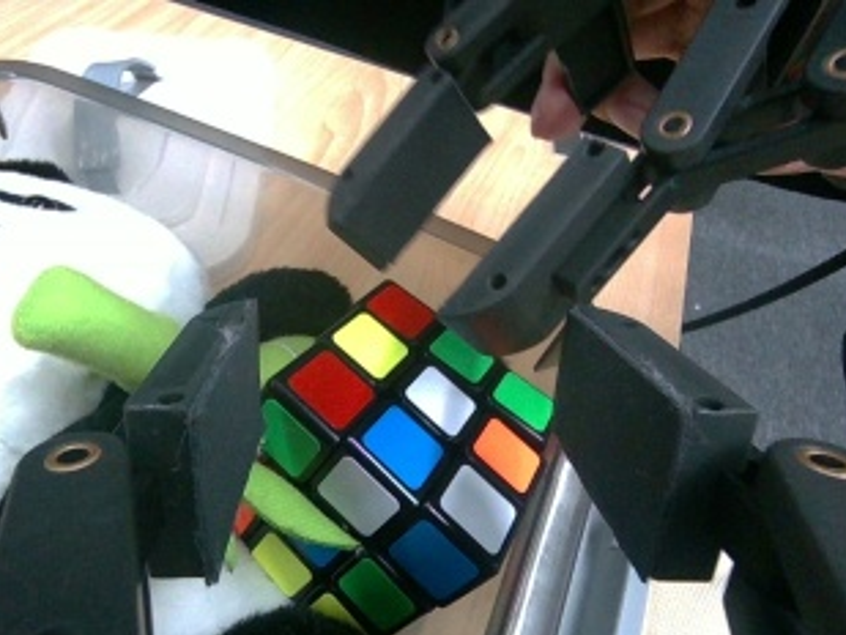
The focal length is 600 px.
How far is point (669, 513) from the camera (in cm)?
7.5
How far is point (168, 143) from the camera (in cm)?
20.3
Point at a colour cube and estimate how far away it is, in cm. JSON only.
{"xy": [392, 452], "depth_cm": 13.2}
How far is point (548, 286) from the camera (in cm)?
9.1
